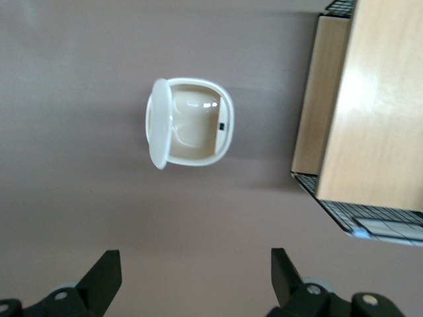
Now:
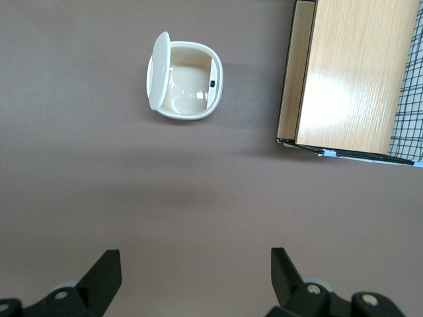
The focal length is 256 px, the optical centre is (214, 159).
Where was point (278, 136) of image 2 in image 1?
[293, 170]
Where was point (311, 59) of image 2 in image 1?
[340, 104]
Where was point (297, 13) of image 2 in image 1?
[320, 31]
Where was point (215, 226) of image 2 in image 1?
[223, 259]
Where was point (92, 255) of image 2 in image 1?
hidden
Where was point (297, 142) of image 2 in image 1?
[318, 197]
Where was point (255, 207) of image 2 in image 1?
[265, 241]
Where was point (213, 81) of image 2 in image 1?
[222, 124]
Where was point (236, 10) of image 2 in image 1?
[249, 26]
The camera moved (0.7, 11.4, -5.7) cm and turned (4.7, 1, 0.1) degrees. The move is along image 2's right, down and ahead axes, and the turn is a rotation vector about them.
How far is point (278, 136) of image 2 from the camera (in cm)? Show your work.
Match in image 1: (293, 170)
Lens distortion: small
Without the rotation = (293, 170) rotated by (-4.7, -1, -0.1) degrees = (289, 191)
Shift in y = 191 − 136 = 55 px
Pixels from centre = 191 − 159 = 32 px
Depth = (focal length × move down − pixels from centre × move ahead) / shift = (256 × 11.4 − 32 × (-5.7)) / 55 = (2918.4 − (-182.4)) / 55 = 3100.8 / 55 = 56.4 cm
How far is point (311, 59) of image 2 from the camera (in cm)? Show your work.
Match in image 1: (340, 104)
Lens distortion: small
Without the rotation = (340, 104) rotated by (-4.7, -1, -0.1) degrees = (333, 126)
Shift in y = 126 − 59 = 67 px
Pixels from centre = 126 − 159 = -33 px
Depth = (focal length × move down − pixels from centre × move ahead) / shift = (256 × 11.4 − (-33) × (-5.7)) / 67 = (2918.4 − 188.1) / 67 = 2730.3 / 67 = 40.8 cm
